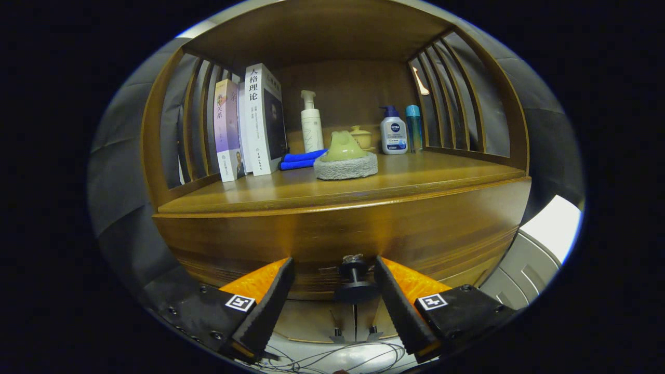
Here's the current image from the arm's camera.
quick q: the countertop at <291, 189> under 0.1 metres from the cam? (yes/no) no
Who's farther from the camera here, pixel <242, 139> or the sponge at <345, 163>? pixel <242, 139>
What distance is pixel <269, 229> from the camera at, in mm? 128 millimetres
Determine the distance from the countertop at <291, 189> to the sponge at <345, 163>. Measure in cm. 6.3 centimetres
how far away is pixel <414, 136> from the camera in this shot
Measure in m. 0.367 metres
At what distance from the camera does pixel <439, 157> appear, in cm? 28.9 centimetres
